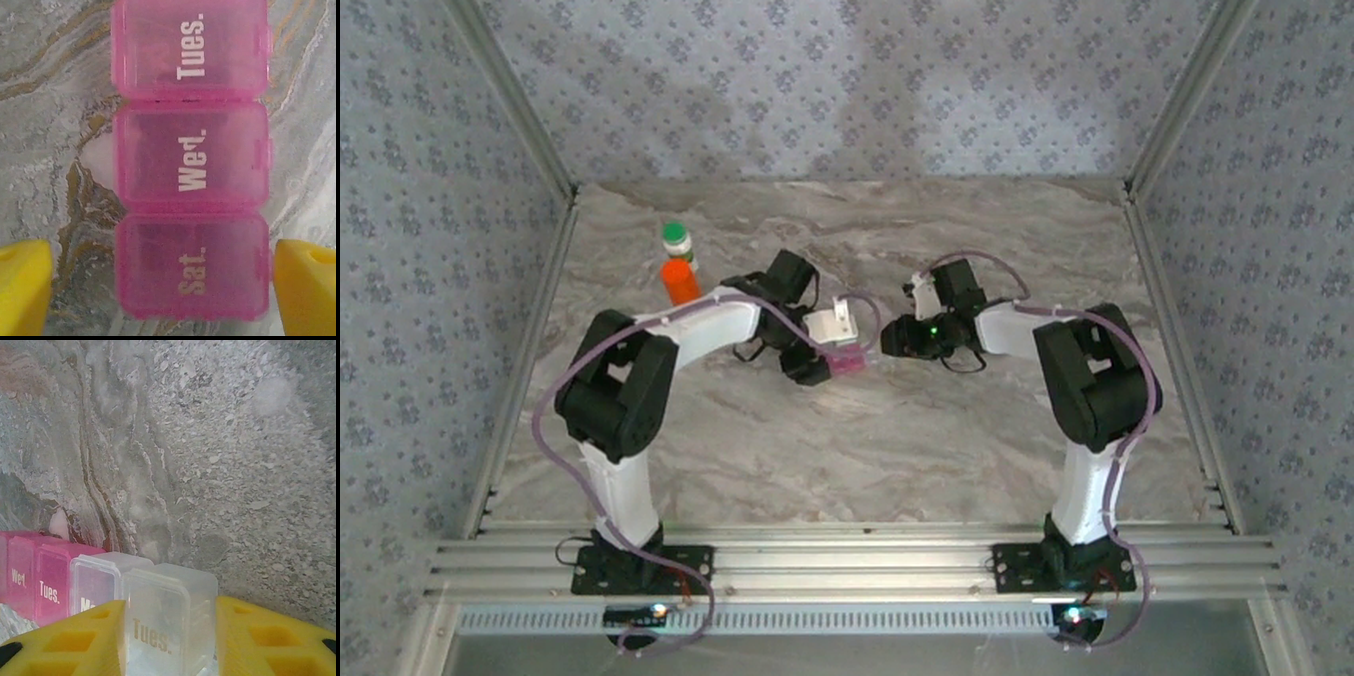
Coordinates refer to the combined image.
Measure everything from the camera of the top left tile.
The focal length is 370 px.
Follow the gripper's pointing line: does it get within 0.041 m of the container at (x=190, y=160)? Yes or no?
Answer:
yes
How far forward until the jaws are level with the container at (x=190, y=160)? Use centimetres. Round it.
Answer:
1
